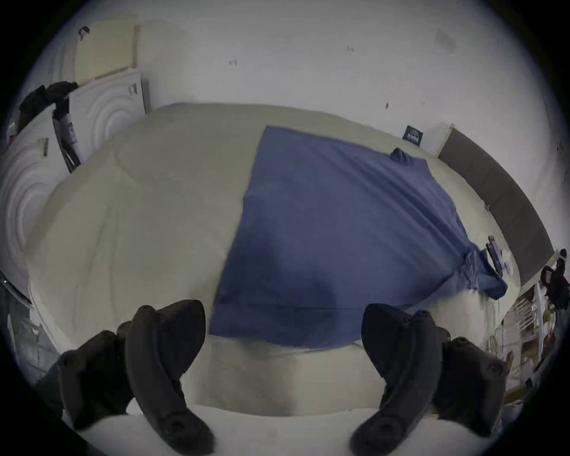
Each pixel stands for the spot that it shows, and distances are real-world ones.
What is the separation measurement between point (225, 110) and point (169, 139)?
36.7 centimetres

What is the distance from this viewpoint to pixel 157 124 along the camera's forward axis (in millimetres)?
452

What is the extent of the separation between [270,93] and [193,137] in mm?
702

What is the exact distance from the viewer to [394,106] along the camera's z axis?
756mm

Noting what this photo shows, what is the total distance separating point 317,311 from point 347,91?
3.688 feet

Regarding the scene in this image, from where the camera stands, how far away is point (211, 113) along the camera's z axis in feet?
1.832

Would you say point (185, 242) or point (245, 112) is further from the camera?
point (245, 112)

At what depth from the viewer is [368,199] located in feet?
0.940

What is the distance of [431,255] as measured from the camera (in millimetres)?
224

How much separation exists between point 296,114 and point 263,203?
65.3cm

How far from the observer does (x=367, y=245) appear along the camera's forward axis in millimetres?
222

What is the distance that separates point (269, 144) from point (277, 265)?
0.297 meters

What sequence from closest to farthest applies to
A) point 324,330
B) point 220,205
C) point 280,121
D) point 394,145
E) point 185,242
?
point 324,330 → point 185,242 → point 220,205 → point 280,121 → point 394,145

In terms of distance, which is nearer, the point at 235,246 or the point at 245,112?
the point at 235,246

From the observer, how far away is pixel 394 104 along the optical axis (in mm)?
747

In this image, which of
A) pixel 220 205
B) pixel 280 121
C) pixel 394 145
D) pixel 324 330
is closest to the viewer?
pixel 324 330

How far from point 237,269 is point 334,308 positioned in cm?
11.7

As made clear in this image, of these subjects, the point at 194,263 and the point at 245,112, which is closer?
the point at 194,263

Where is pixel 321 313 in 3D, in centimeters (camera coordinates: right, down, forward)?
(3.8, 9.1, 16.5)

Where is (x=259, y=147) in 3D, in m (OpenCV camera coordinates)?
(-0.057, -0.180, 0.345)

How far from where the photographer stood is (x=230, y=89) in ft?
2.438

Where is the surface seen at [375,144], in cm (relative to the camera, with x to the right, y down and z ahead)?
(36.3, -33.9, 55.7)

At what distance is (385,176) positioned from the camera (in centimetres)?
34.7
